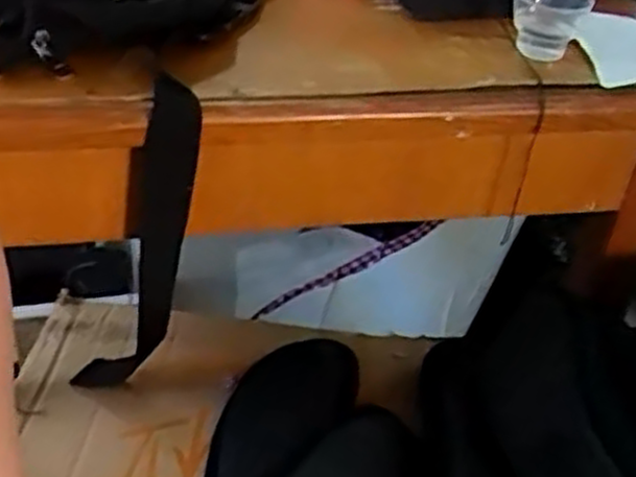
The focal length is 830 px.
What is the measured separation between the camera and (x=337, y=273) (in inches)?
42.83

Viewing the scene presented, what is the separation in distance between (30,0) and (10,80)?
53mm

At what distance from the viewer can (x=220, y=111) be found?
0.52m

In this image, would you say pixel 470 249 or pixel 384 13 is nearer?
pixel 384 13

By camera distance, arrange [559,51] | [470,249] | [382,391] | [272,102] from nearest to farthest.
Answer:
[272,102] < [559,51] < [382,391] < [470,249]

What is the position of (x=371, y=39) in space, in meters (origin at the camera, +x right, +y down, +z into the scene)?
(0.040, -0.151, 0.624)

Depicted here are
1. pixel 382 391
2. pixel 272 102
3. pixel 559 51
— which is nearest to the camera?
pixel 272 102

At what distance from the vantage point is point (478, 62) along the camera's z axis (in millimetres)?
578

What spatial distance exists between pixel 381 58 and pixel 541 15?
4.61 inches

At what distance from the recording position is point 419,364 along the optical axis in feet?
2.33

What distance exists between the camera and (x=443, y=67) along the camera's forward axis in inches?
22.53

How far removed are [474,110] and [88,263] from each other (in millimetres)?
509

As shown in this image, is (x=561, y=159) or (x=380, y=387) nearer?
(x=561, y=159)

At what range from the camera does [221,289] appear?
1.14 meters

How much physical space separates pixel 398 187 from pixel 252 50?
14.0cm

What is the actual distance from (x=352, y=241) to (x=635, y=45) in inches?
21.53

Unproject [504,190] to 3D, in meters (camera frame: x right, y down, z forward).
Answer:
(0.138, -0.035, 0.609)

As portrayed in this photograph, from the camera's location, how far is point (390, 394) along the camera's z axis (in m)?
0.68

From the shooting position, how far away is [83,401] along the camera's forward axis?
2.210ft

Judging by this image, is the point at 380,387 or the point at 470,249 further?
the point at 470,249

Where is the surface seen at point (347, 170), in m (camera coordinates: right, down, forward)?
(0.020, -0.047, 0.572)

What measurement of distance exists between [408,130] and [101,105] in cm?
19.6

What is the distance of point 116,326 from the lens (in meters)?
0.76
